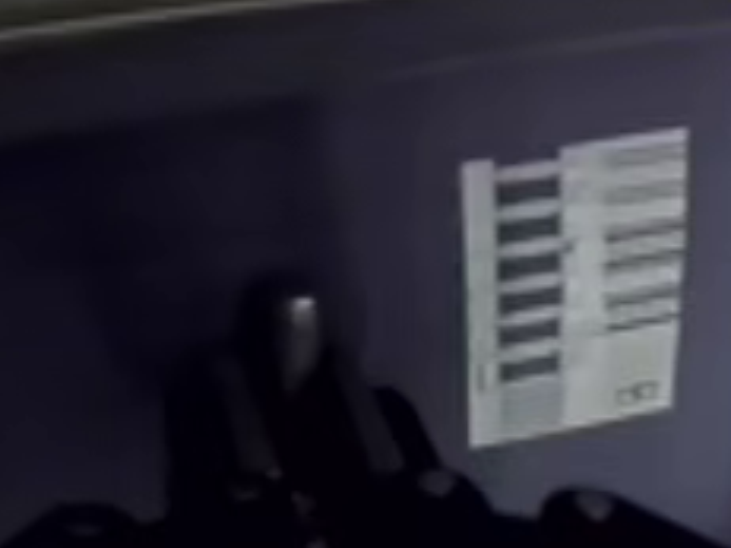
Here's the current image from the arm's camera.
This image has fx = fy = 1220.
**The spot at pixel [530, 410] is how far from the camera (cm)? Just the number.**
19.5

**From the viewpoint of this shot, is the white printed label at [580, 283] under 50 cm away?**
Yep.

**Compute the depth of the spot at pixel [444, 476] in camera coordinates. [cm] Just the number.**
14.6

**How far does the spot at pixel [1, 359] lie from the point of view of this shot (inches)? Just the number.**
6.7

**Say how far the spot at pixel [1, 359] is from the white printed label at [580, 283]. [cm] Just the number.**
8.8

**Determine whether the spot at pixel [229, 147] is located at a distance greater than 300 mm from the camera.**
Nope.

